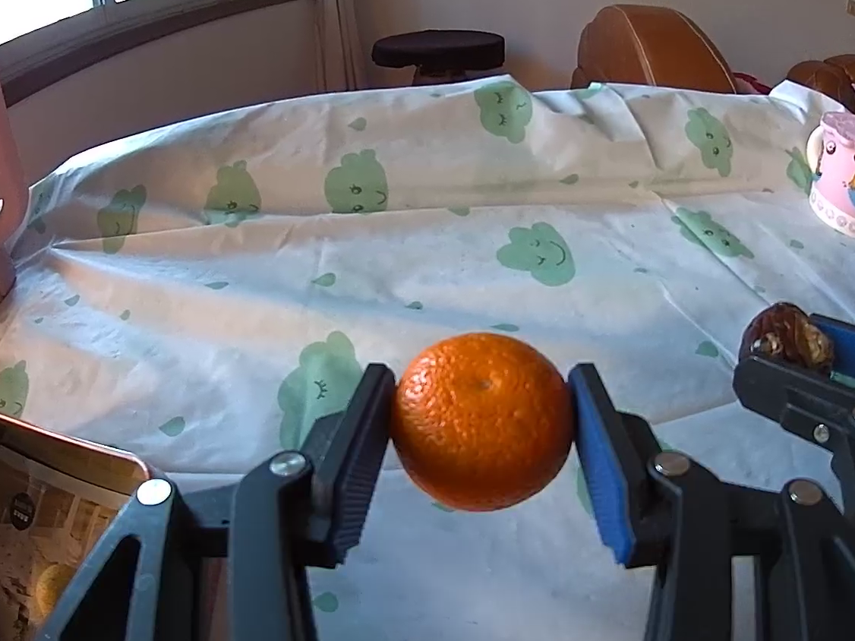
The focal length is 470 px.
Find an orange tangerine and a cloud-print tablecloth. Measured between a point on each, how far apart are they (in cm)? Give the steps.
Orange tangerine: pixel (484, 420), depth ≈ 9.6 cm
Cloud-print tablecloth: pixel (418, 225), depth ≈ 29.4 cm
Offset across the image ≈ 6.9 cm
Depth offset = 29.4 - 9.6 = 19.8 cm
Total distance = √(offset across the image² + depth offset²) = √(6.9² + 19.8²) = 21.0 cm
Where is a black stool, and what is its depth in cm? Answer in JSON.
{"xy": [438, 50], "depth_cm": 180.1}
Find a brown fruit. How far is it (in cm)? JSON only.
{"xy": [786, 339], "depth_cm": 12.4}
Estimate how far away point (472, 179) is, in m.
0.317
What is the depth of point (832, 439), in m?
0.088
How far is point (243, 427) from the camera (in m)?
0.168
